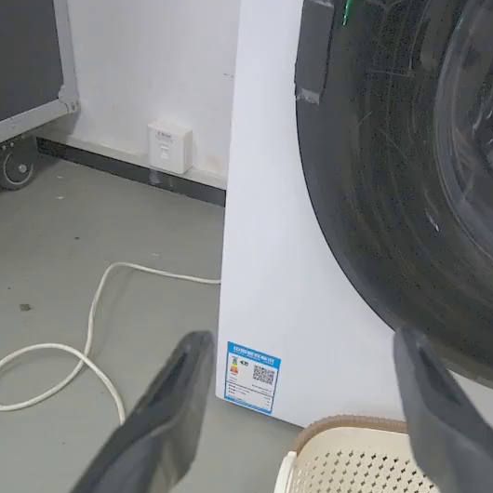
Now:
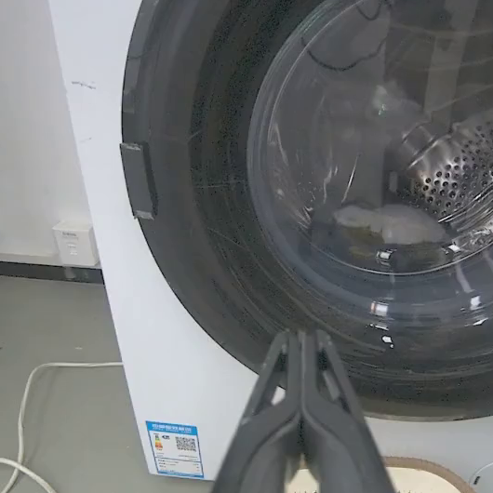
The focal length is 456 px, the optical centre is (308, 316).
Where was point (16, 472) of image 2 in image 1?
[80, 363]
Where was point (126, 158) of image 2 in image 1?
[308, 17]
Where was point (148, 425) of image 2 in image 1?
[229, 347]
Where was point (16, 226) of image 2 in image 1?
[110, 117]
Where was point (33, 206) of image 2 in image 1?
[132, 98]
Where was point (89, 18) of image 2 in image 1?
out of view
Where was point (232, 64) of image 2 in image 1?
out of view
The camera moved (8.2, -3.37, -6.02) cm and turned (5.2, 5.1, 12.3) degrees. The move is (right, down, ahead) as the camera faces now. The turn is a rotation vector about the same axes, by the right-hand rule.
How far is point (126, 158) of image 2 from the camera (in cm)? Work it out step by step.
Same point in image 1: (308, 17)
Lens distortion: too large to triangulate
Estimated depth: about 36.3 cm
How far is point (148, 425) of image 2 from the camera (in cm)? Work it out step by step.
Same point in image 1: (229, 347)
Lens distortion: small
With the camera's turn undone = (229, 347) rotated by (-5.2, -5.1, -12.3) degrees = (199, 411)
Parallax in x = 199 - 148 = 51 px
Pixels from centre = 199 - 308 = -109 px
Depth = (focal length * move right - pixels from centre * move ahead) / parallax = (456 * 8.2 - (-109) * (-6.02)) / 51 = (3739.2 - 656.18) / 51 = 3083.02 / 51 = 60.5 cm
